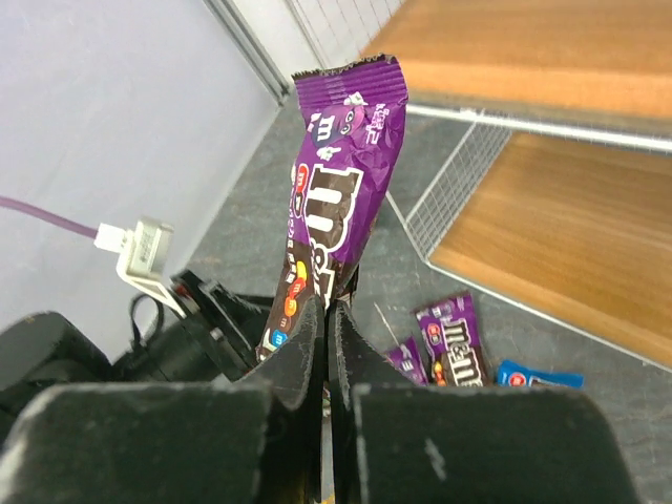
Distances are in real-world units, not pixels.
How far is pixel (207, 202) to pixel (663, 131)? -> 27.5 inches
Tell me the distance from the viewpoint to pixel (624, 294). -> 13.5 inches
Tell me which of pixel (607, 317) and pixel (379, 188) is more distant from the lens. -> pixel (607, 317)
What's the z-distance of pixel (207, 202) from the camera? -> 29.6 inches
